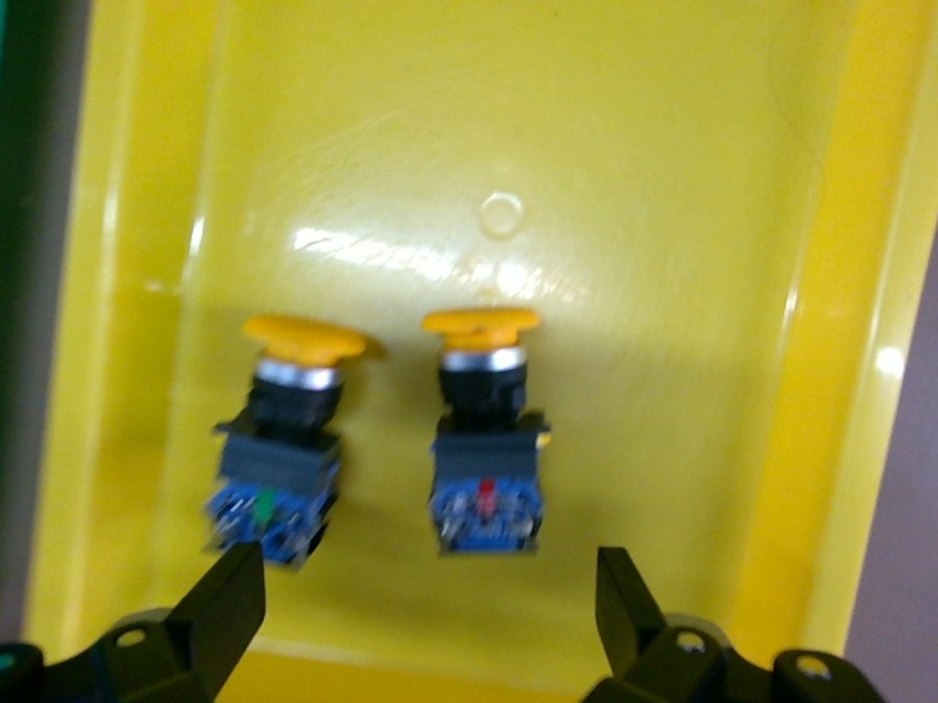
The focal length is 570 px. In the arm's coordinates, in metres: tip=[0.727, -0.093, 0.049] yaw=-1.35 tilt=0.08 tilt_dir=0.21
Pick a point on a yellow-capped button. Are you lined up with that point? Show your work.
Yellow-capped button: pixel (308, 343)
Spot straight below the gripper: (438, 536)
Offset right in the picture ≈ -0.040 m
Offset up in the picture ≈ 0.063 m
Picture right, in the arm's axes = (cos(yaw), sin(yaw)) = (cos(-1.35), sin(-1.35)) = (0.219, -0.976)
Picture up, in the arm's axes = (-sin(yaw), cos(yaw)) = (0.976, 0.219)
Move = offset right × picture right + offset up × picture up = -0.040 × (0.219, -0.976) + 0.063 × (0.976, 0.219) = (0.053, 0.053) m
Goal = tip + move = (0.727, -0.093) + (0.053, 0.053) = (0.780, -0.040) m
Length of the move = √(0.053² + 0.053²) = 0.075 m
Lined up (within 0.02 m)? 0.075 ≥ 0.02, so no
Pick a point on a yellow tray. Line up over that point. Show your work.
Yellow tray: pixel (698, 182)
Spot straight below the gripper: (438, 536)
Offset right in the picture ≈ 0.092 m
Offset up in the picture ≈ 0.119 m
Picture right, in the arm's axes = (cos(yaw), sin(yaw)) = (cos(-1.35), sin(-1.35)) = (0.219, -0.976)
Picture up, in the arm's axes = (-sin(yaw), cos(yaw)) = (0.976, 0.219)
Move = offset right × picture right + offset up × picture up = 0.092 × (0.219, -0.976) + 0.119 × (0.976, 0.219) = (0.136, -0.064) m
Goal = tip + move = (0.727, -0.093) + (0.136, -0.064) = (0.863, -0.157) m
Length of the move = √(0.136² + (-0.064)²) = 0.150 m
Lined up before the move (within 0.02 m)? 0.150 ≥ 0.02, so no
